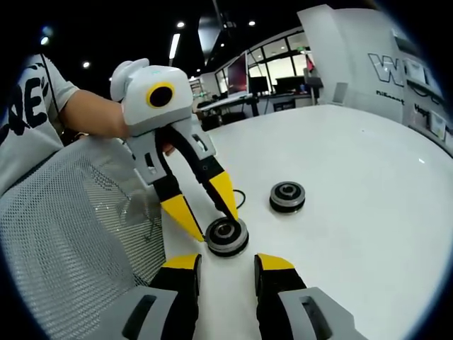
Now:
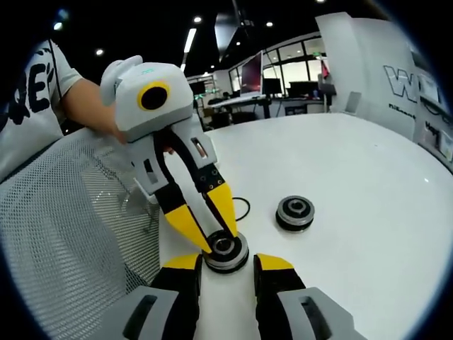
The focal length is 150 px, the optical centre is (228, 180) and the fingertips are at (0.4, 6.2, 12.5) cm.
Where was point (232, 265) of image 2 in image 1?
[232, 247]
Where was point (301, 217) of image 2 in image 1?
[292, 199]
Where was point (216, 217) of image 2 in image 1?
[217, 205]
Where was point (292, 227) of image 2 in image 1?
[285, 209]
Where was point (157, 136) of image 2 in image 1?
[158, 133]
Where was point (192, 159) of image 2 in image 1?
[194, 152]
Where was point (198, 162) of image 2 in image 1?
[199, 154]
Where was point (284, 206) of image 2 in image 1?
[276, 191]
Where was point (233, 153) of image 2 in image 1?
[226, 153]
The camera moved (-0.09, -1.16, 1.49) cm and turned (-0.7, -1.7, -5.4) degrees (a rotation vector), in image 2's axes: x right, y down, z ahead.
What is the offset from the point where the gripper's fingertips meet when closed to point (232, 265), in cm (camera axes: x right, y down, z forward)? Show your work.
Same point in image 1: (232, 247)
Lens distortion: too large to triangulate
Depth by eye ≈ 10.8 cm
Right of the camera ≈ 0.3 cm
Down from the camera ≈ 6.9 cm
Offset = (right, down, depth) - fingertips = (0.3, 6.9, 10.8) - (0.4, 6.2, 12.5) = (-0.1, 0.7, -1.7) cm
Between the fingers? yes
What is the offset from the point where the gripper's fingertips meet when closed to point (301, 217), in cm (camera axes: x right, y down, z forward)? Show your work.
Same point in image 1: (292, 199)
Lens distortion: too large to triangulate
Depth by eye ≈ 13.5 cm
Right of the camera ≈ 7.3 cm
Down from the camera ≈ 3.8 cm
Offset = (right, down, depth) - fingertips = (7.3, 3.8, 13.5) - (0.4, 6.2, 12.5) = (6.9, -2.4, 1.0) cm
Between the fingers? no
